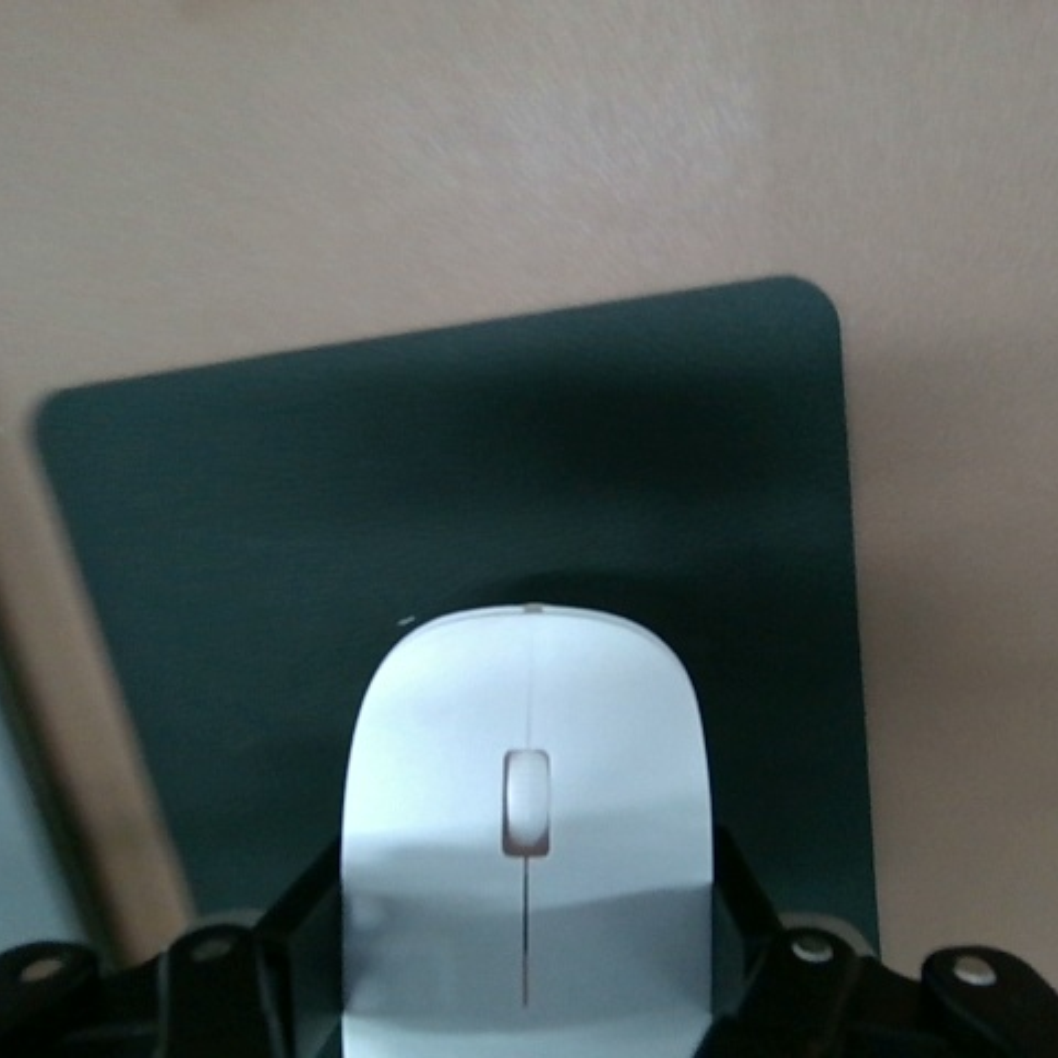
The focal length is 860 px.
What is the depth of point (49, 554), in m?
0.18
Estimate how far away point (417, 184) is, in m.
0.16
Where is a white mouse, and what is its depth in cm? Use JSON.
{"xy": [530, 858], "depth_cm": 12.2}
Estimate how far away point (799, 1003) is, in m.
0.10
